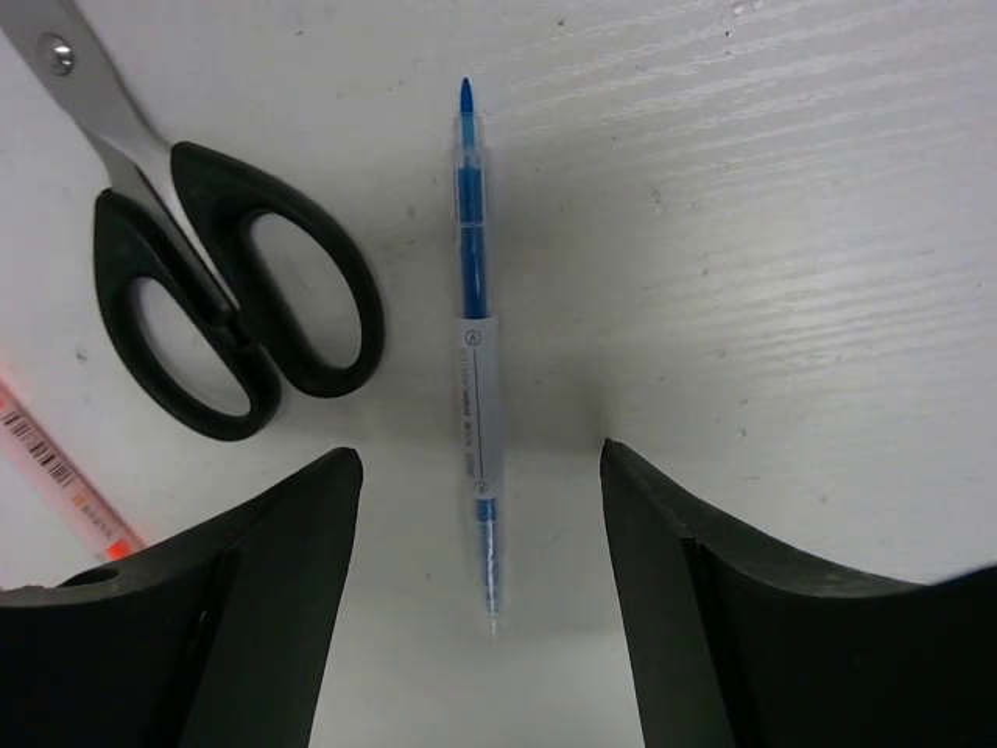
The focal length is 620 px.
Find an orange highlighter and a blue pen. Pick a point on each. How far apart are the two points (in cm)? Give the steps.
Orange highlighter: pixel (25, 444), depth ~ 16.6 cm
Blue pen: pixel (479, 326), depth ~ 14.1 cm
Offset in the image plane ~ 12.8 cm
Depth offset = 16.6 - 14.1 = 2.5 cm
Total distance = sqrt(offset in the image plane**2 + depth offset**2) = sqrt(12.8**2 + 2.5**2) = 13.0 cm
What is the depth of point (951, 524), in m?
0.155
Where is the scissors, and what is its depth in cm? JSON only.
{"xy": [181, 203], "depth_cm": 12.7}
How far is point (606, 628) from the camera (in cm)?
18.3
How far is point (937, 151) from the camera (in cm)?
11.6
